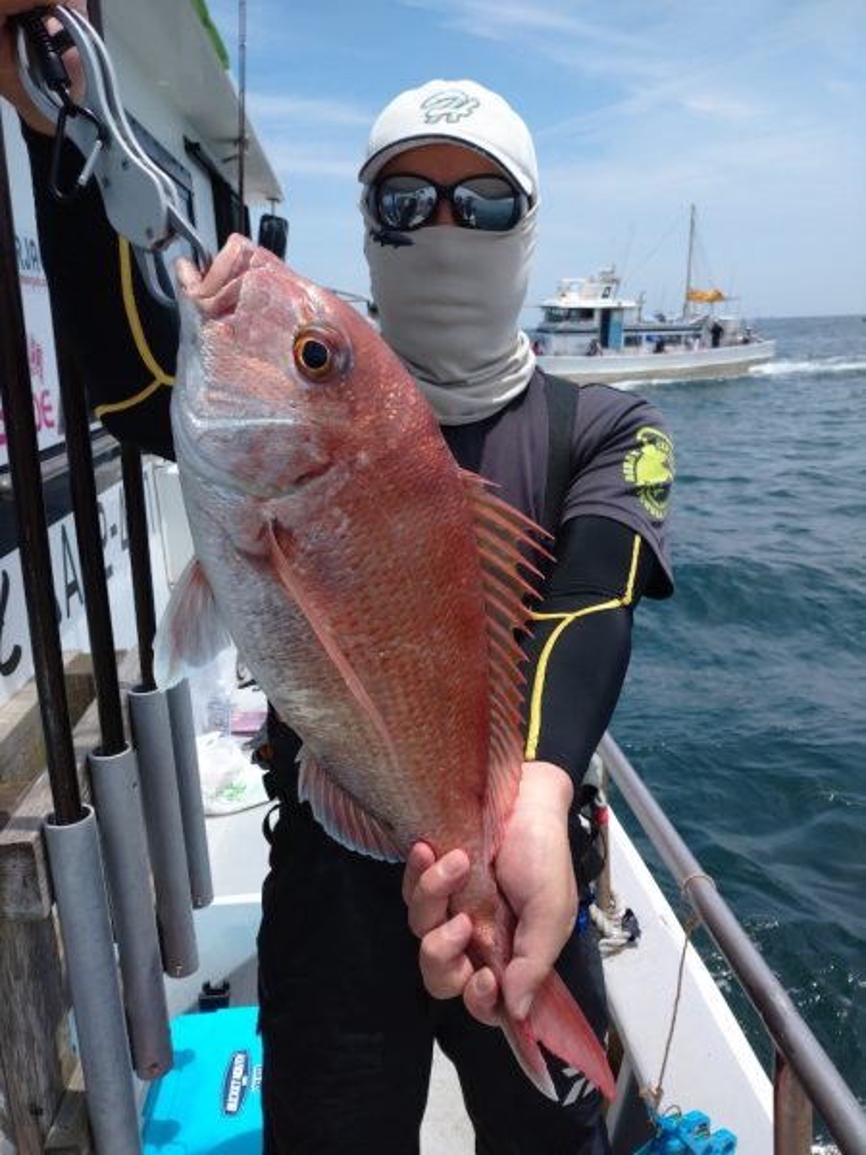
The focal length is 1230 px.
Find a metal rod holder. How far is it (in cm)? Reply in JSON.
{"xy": [95, 984], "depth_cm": 109.9}
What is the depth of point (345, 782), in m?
1.028
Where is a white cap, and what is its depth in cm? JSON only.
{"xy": [457, 128], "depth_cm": 113.8}
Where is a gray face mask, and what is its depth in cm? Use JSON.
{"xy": [457, 312], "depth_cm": 123.6}
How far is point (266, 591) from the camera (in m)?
0.964
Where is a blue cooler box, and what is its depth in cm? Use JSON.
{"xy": [208, 1088], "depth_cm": 159.8}
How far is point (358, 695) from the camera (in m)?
0.969
